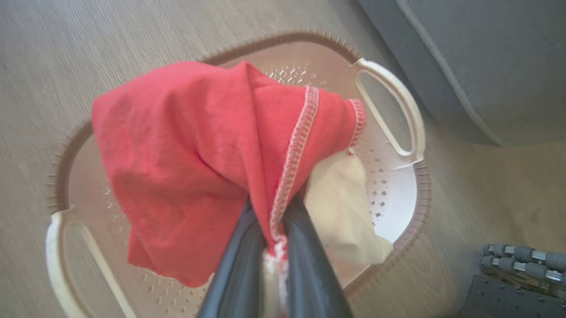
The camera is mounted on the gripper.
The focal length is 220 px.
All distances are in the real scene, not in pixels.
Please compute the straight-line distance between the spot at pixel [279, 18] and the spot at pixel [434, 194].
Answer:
42.4 cm.
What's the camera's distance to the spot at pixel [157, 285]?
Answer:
21.2 cm.
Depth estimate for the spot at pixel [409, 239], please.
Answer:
20.1 cm.
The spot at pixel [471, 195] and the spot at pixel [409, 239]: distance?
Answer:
31.7 cm.
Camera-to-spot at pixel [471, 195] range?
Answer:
40.3 cm.
